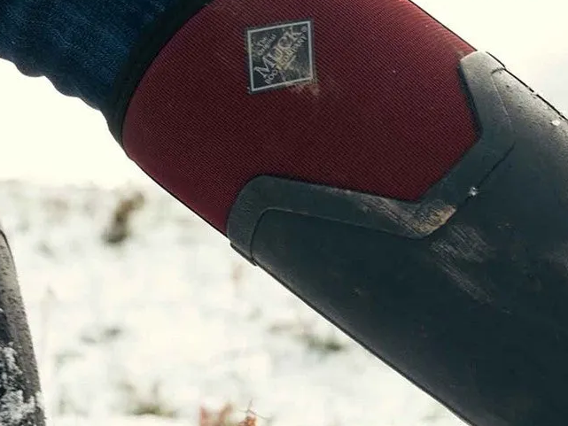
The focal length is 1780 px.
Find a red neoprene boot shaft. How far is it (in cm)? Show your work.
Location: (302, 92)
Edge pixels: (126, 112), (456, 73)
Span in the image = sqrt((456 - 126)**2 + (112 - 73)**2) = 332 px
Real span ~ 15.7 cm
Depth = focal length * real span / span in the image = 1780 * 15.7 / 332 = 84.2 cm
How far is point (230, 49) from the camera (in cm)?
83.5
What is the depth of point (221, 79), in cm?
83.8
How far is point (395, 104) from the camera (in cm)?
83.9
